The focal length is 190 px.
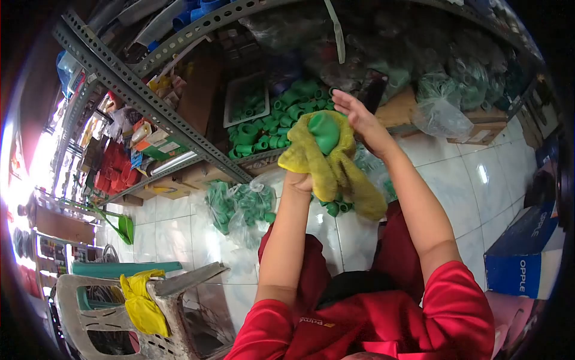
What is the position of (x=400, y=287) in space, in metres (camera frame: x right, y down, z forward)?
(0.263, 0.245, 0.332)

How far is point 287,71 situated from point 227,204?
0.640 meters

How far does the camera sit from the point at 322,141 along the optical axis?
0.951 ft

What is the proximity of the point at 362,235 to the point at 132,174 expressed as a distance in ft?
3.692

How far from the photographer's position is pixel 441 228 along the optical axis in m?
0.225

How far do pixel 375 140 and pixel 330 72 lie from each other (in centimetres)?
44.6

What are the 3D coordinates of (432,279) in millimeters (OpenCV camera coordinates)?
(210, 141, 186)

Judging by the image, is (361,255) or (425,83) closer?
(425,83)

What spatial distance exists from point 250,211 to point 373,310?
702mm

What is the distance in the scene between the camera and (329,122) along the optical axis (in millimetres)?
285

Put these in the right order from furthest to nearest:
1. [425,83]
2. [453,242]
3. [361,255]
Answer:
[361,255], [425,83], [453,242]

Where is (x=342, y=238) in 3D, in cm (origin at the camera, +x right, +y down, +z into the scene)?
(23.0, 23.9, 77.5)

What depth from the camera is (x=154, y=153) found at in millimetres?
627

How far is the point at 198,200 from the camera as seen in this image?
36.09 inches

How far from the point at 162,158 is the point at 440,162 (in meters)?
1.422

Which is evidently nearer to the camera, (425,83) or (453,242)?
(453,242)

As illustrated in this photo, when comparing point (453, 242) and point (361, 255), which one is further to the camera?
point (361, 255)

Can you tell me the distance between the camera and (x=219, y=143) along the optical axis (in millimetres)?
692

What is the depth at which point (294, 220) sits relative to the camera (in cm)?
34.1

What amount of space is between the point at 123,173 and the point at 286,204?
2.965 ft

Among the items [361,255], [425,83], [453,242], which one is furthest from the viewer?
[361,255]

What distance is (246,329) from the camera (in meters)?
0.209

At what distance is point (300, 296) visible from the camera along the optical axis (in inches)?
14.57
